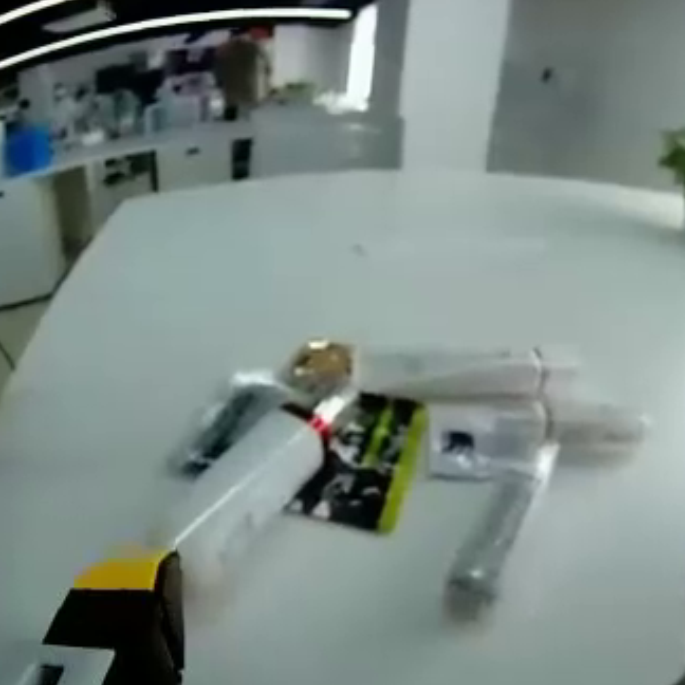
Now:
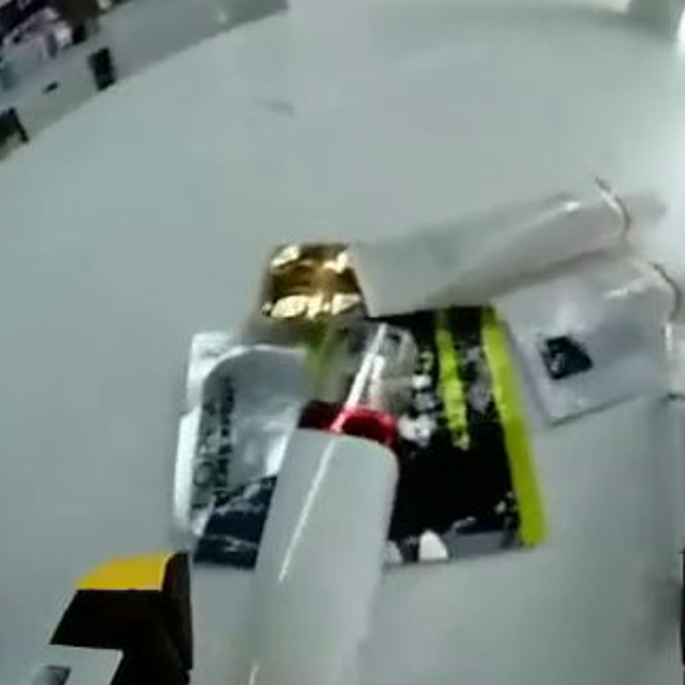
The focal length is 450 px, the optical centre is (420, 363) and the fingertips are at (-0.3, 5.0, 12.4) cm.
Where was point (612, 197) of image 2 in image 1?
[539, 359]
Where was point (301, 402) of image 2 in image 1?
[283, 403]
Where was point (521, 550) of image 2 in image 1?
[374, 533]
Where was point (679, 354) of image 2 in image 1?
[535, 455]
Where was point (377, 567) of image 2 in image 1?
[281, 503]
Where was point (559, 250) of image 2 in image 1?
[490, 386]
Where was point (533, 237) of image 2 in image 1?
[475, 373]
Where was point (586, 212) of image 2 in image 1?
[516, 366]
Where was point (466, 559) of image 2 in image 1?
[339, 523]
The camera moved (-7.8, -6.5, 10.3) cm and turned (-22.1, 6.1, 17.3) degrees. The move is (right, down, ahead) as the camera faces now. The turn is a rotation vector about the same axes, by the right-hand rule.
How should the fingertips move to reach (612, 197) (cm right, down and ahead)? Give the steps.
Match in image 1: (539, 359)
Lens distortion: too large to triangulate
Depth ≈ 23.4 cm
Right of the camera ≈ 11.2 cm
Down from the camera ≈ -9.8 cm
Offset = (right, down, depth) − fingertips = (11.2, -9.8, 23.4) − (-0.3, 5.0, 12.4) = (11.5, -14.8, 11.0) cm
If I closed now, would that point be between the fingertips? no
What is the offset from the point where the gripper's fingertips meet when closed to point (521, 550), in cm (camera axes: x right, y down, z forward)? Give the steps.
Match in image 1: (374, 533)
Lens distortion: large, but it has little effect on this depth
With the camera's turn undone = (374, 533) rotated by (22.1, -6.1, -17.3) degrees = (355, 368)
Parallax in y = 368 − 550 = -182 px
Pixels from centre = 368 − 363 = 5 px
Depth = (focal length × move down − pixels from centre × move ahead) ÷ parallax = (450 × (-6.5) − 5 × 10.3) ÷ (-182) = (-2925 − 51.5) ÷ (-182) = -2976.5 ÷ (-182) = 16.4 cm
Right of the camera ≈ 4.0 cm
Down from the camera ≈ 7.3 cm
Offset = (right, down, depth) − fingertips = (4.0, 7.3, 16.4) − (-0.3, 5.0, 12.4) = (4.3, 2.3, 4.0) cm
If I closed now, would that point be between the fingertips? no
